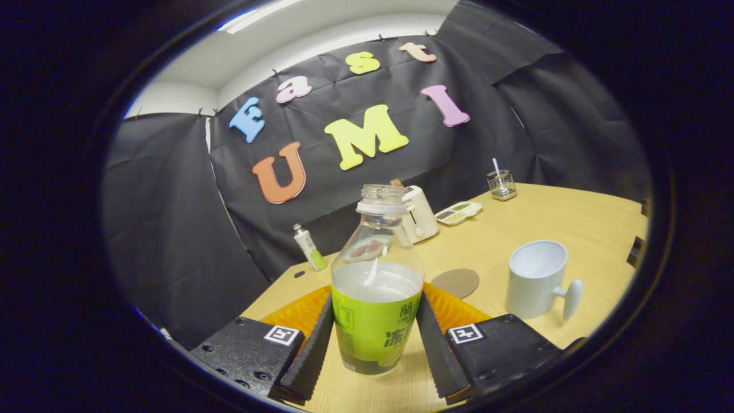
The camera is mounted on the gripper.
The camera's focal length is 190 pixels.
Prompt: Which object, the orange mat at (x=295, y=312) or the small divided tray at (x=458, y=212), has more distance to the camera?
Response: the small divided tray

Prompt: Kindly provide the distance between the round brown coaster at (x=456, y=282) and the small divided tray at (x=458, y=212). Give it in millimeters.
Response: 418 millimeters

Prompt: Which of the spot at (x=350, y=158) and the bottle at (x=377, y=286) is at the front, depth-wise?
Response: the bottle at (x=377, y=286)

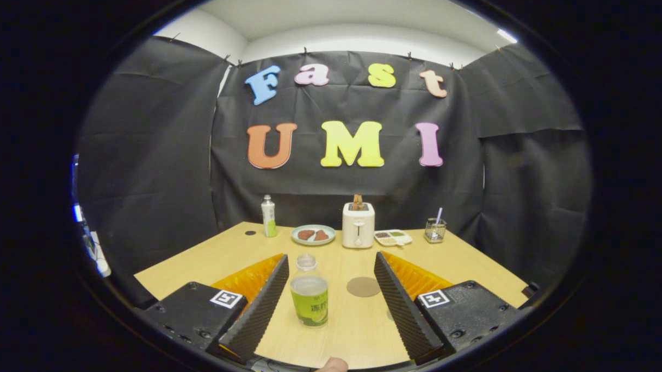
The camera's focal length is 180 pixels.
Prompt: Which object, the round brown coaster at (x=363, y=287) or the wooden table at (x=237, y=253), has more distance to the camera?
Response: the wooden table

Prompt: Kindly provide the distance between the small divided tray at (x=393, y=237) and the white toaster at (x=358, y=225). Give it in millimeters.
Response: 219 millimeters

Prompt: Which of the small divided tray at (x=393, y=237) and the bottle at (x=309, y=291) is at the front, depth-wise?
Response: the bottle

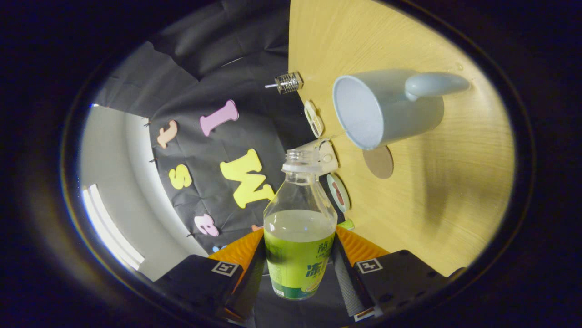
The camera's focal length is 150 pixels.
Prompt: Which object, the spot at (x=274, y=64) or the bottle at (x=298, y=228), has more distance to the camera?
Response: the spot at (x=274, y=64)

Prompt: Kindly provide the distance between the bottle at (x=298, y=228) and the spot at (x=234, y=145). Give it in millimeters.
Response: 836 millimeters

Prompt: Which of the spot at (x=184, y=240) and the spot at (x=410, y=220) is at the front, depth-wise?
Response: the spot at (x=410, y=220)

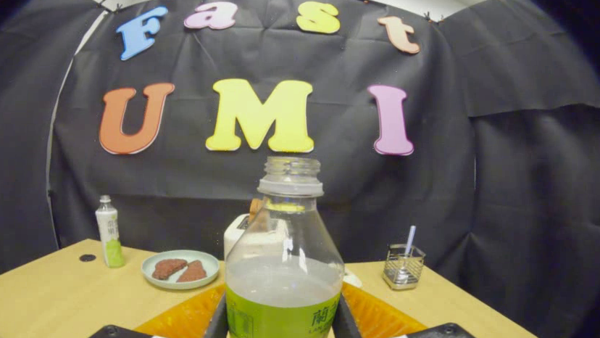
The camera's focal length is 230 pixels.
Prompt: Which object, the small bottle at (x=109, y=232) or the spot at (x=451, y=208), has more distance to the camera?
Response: the spot at (x=451, y=208)

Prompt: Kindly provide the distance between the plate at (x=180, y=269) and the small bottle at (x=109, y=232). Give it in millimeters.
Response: 225 millimeters

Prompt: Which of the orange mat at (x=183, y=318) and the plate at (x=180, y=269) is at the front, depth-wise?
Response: the orange mat

